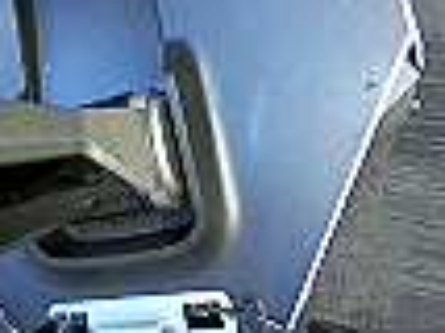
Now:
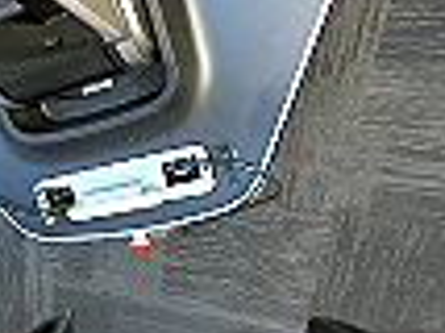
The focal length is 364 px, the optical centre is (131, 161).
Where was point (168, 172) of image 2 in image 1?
[189, 316]
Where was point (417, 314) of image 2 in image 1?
out of view
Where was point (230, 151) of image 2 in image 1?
[255, 303]
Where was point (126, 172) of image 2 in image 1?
[146, 309]
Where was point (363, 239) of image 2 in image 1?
out of view
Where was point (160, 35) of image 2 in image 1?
[189, 177]
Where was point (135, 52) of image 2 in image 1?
[165, 197]
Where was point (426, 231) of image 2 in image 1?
out of view
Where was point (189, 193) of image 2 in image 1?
out of view
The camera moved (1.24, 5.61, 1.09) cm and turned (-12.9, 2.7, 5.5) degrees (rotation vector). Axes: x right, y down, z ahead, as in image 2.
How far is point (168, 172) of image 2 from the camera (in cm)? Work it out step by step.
Match in image 1: (189, 316)
Lens distortion: small
With the camera's turn undone = (189, 316) rotated by (12.9, -2.7, -5.5) degrees = (178, 221)
Parallax in y = 221 − 172 = 49 px
Pixels from centre = 221 − 161 = 60 px
Depth = (focal length × move down − pixels from centre × move ahead) ÷ parallax = (364 × 5.61 − 60 × 1.09) ÷ 49 = (2042.04 − 65.4) ÷ 49 = 1976.64 ÷ 49 = 40.3 cm
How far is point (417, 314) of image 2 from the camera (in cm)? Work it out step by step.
Match in image 1: out of view, so can't triangulate
Depth ≈ 66.4 cm
